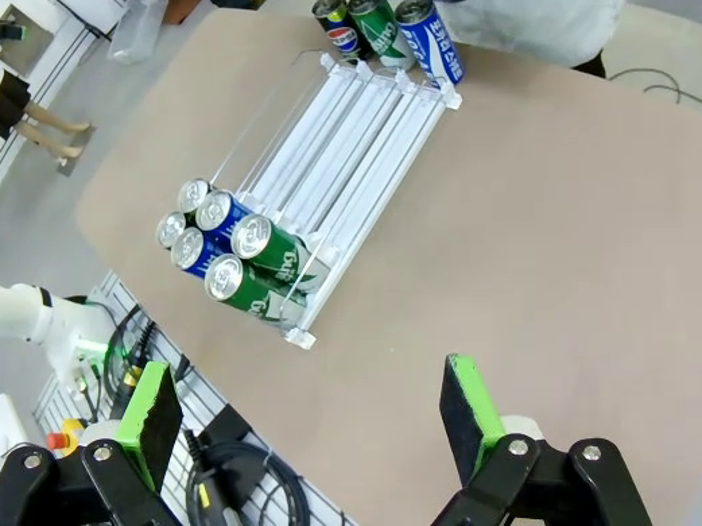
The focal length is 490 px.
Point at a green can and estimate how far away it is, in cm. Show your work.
Position in the image: (279, 252)
Opposite edges: (268, 273), (291, 235)
Span in pixels = sqrt((291 - 268)^2 + (273 - 235)^2) = 44 px
True span: about 4.8 cm
Depth = focal length * true span / span in pixels = 490 * 4.8 / 44 = 53.5 cm
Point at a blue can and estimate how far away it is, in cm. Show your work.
Position in the image: (218, 215)
Opposite edges: (207, 232), (234, 198)
Span in pixels = sqrt((234 - 207)^2 + (232 - 198)^2) = 43 px
True span: about 5.0 cm
Depth = focal length * true span / span in pixels = 490 * 5.0 / 43 = 57.0 cm
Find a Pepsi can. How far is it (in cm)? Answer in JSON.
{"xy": [329, 10], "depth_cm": 66.0}
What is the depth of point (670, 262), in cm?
40.9
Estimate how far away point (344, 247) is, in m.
0.613
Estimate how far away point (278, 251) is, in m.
0.518
